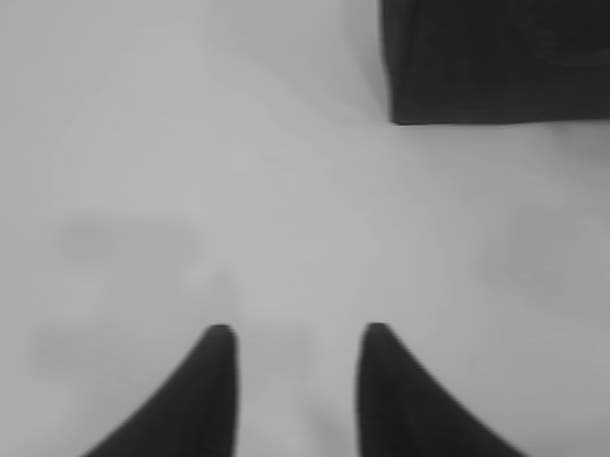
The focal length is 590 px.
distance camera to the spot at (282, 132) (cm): 40
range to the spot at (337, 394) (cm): 29
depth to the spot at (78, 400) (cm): 30
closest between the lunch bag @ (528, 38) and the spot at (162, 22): lunch bag @ (528, 38)
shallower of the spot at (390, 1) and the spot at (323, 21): spot at (390, 1)
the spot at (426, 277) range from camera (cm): 33
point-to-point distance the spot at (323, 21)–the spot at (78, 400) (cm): 33
